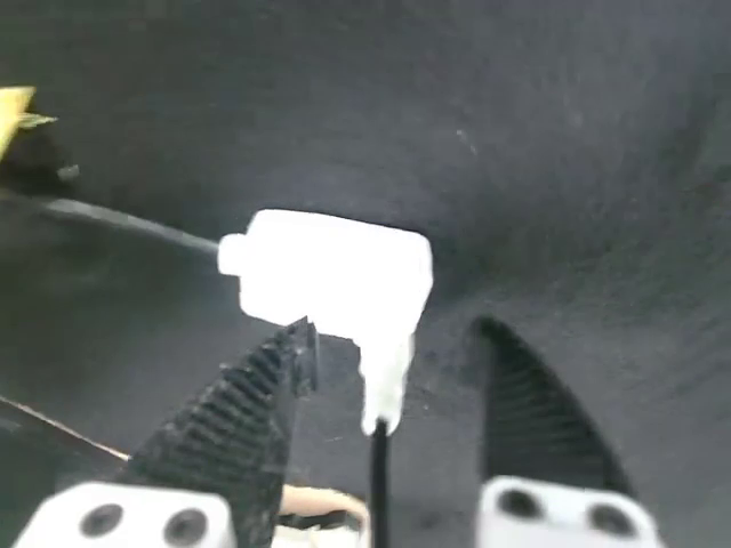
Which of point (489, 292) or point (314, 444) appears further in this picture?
point (314, 444)

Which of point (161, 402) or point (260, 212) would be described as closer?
point (260, 212)

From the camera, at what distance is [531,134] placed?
129mm

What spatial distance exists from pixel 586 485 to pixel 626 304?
3.66 inches

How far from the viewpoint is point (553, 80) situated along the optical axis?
0.121 m

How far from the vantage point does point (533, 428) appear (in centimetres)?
9.3

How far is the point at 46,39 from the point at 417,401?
15.7 centimetres

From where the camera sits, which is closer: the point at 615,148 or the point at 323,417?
the point at 615,148

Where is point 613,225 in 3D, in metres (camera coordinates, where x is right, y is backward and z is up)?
(0.070, -0.142, 0.011)

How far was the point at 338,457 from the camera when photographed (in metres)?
0.215

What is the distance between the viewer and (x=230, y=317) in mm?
175

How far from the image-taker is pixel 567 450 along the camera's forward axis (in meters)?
0.088

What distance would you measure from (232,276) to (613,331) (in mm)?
122

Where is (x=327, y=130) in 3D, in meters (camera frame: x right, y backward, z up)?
(-0.008, -0.133, 0.035)

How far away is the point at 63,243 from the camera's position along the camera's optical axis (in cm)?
16.3

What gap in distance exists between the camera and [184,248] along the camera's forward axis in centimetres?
16.0

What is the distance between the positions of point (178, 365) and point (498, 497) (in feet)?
0.475
